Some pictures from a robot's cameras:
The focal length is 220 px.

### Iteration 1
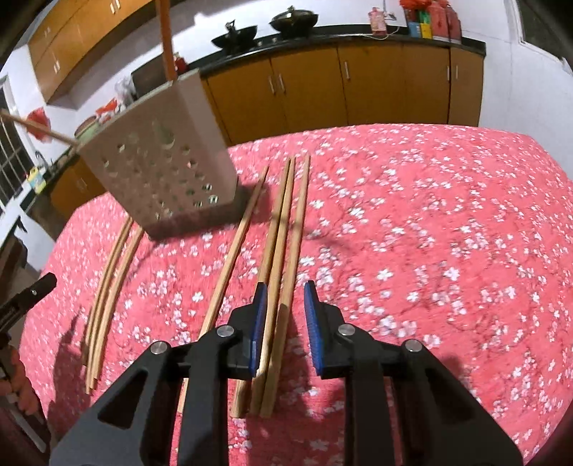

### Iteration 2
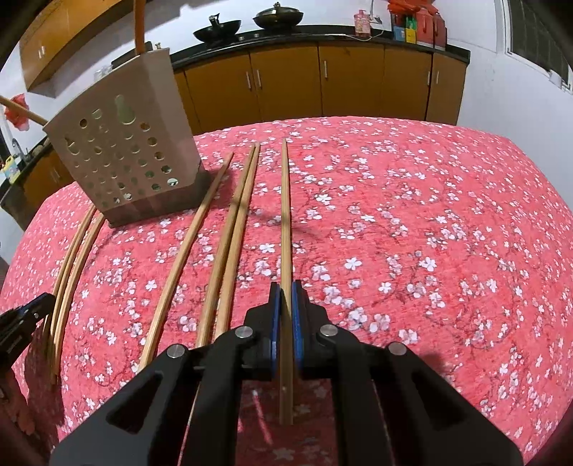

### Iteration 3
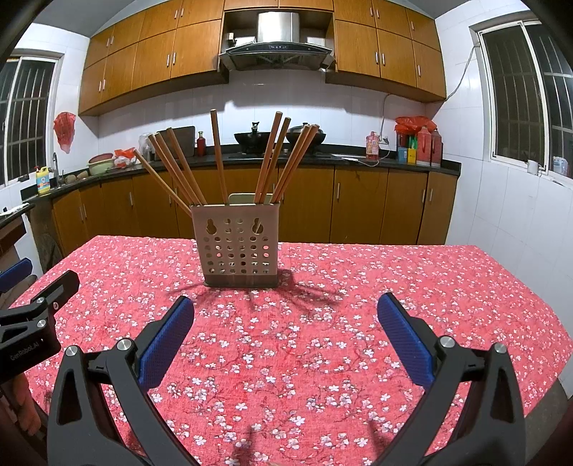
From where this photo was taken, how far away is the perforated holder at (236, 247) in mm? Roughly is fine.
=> About 327 millimeters
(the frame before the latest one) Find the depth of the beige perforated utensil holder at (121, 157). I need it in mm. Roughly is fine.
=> About 138 millimeters
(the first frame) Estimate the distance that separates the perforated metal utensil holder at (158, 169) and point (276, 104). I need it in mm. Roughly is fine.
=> About 1193 millimeters
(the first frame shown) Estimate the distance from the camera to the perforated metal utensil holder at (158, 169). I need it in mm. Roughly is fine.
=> About 160 millimeters
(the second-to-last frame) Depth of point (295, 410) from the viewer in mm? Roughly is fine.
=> About 85 millimeters
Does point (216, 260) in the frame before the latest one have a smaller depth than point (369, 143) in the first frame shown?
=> Yes
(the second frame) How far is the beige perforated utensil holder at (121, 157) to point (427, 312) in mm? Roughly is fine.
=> About 248 millimeters
